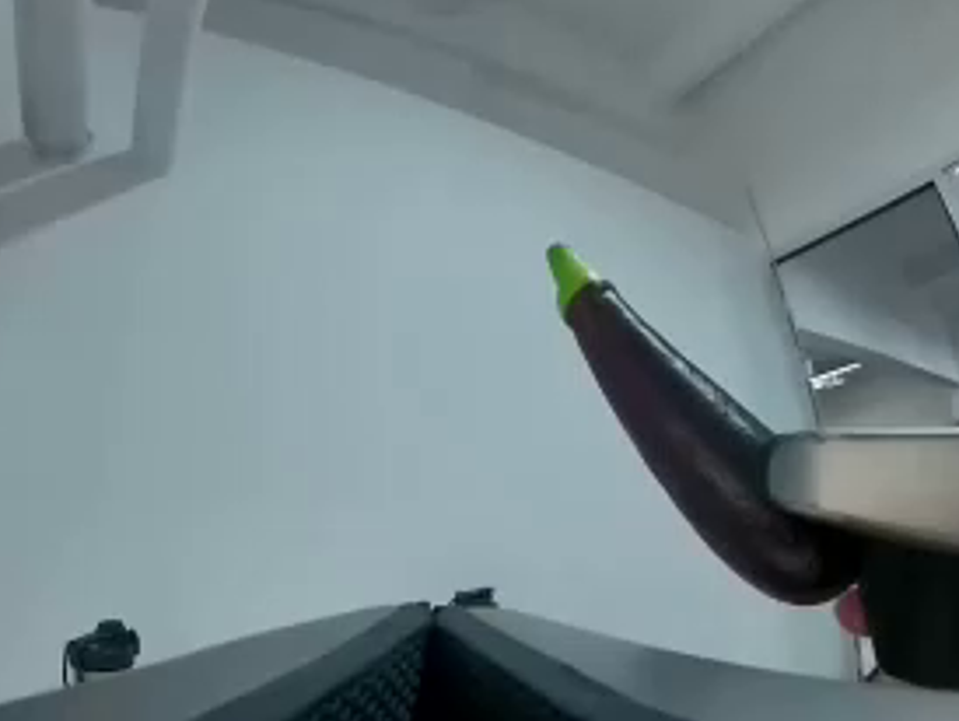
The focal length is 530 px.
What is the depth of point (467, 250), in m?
1.518
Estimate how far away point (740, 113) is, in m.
2.856
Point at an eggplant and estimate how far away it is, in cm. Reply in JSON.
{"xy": [701, 442], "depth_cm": 16.8}
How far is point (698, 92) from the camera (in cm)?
304.6
